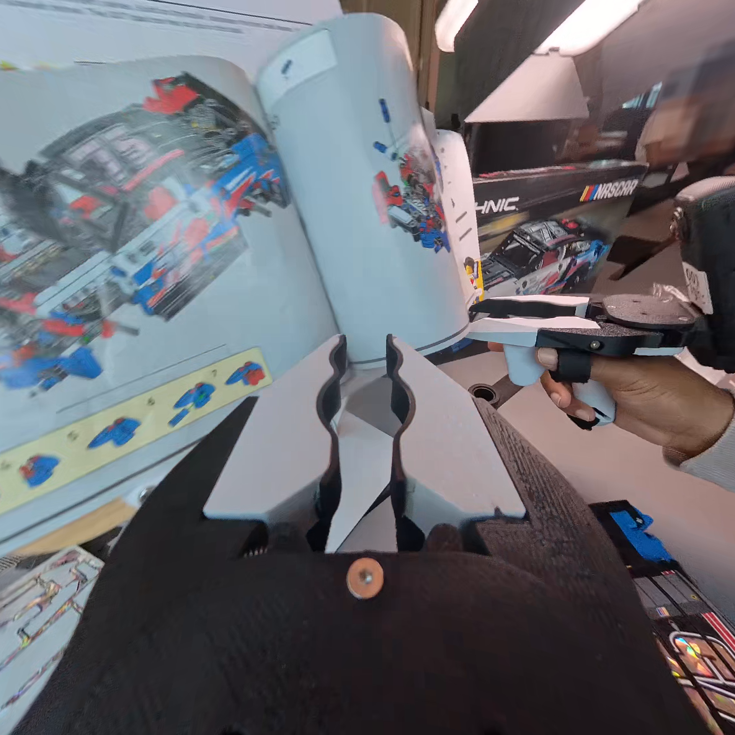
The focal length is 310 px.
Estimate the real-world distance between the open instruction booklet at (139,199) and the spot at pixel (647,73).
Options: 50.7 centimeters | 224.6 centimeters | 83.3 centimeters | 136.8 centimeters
50.7 centimeters

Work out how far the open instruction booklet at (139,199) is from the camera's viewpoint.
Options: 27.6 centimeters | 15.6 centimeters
15.6 centimeters

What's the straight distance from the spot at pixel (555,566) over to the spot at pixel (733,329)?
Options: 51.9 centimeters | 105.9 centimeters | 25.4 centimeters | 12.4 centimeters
25.4 centimeters

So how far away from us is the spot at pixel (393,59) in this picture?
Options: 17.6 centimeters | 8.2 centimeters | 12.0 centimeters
17.6 centimeters

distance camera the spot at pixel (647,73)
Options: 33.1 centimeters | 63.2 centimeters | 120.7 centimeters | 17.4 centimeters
33.1 centimeters

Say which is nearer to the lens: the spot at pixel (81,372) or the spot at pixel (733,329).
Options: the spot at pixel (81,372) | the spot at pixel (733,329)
the spot at pixel (81,372)

